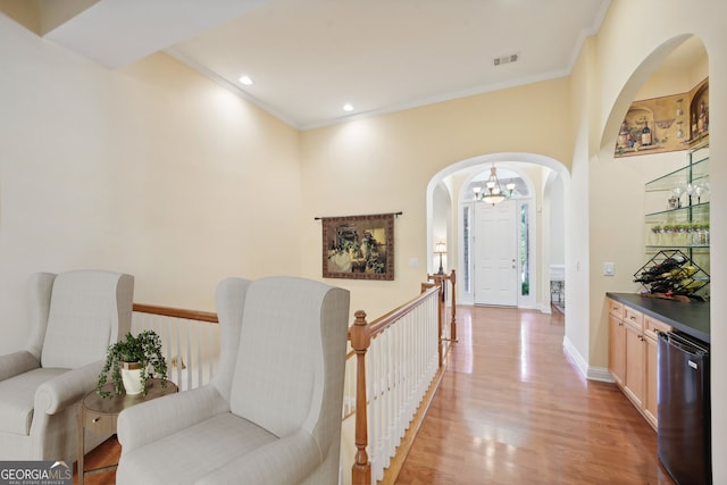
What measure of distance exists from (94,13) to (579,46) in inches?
166

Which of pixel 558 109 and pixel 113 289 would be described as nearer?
pixel 113 289

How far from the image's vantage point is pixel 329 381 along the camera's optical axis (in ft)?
4.48

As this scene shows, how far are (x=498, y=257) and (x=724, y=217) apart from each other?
5865 mm

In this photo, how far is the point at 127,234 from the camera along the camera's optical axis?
2.83 m

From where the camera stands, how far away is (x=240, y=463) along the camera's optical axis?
1064 mm

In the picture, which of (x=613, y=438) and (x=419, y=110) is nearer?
(x=613, y=438)

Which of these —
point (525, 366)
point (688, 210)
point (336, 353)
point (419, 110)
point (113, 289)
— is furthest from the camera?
point (419, 110)

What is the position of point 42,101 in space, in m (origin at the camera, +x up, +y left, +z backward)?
(1.07, 2.43, -2.35)

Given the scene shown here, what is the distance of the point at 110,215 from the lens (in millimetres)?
2725

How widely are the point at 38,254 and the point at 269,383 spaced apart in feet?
7.21

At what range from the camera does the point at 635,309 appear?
247 cm

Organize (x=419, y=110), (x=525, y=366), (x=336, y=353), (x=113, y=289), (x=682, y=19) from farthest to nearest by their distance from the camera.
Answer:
(x=419, y=110) > (x=525, y=366) > (x=113, y=289) > (x=682, y=19) > (x=336, y=353)

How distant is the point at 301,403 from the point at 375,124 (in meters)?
4.12

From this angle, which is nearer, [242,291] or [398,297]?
[242,291]

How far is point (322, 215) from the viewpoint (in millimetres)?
5031

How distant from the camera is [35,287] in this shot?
2.19m

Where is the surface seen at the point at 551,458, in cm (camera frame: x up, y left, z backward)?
(-141, -123, -203)

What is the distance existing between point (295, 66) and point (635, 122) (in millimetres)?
3554

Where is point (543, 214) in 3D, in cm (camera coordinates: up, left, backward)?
(59, -373, -642)

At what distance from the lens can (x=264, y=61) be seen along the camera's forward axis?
342cm

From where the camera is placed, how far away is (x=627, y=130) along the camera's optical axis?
302 centimetres

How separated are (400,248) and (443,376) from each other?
71.6 inches
